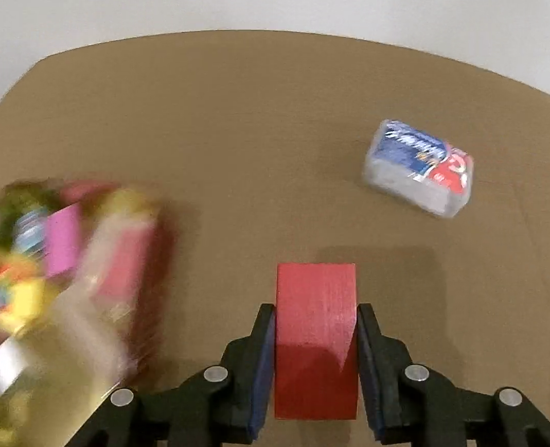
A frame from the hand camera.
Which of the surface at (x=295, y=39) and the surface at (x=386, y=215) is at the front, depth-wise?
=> The surface at (x=386, y=215)
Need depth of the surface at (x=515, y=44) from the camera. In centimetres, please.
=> 29.7 centimetres
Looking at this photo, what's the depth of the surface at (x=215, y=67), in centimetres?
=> 33.0 centimetres
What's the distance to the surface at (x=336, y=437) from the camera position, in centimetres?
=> 16.4 centimetres
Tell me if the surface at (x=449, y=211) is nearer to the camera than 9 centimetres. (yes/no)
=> No
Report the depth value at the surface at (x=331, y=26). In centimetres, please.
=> 34.4 centimetres
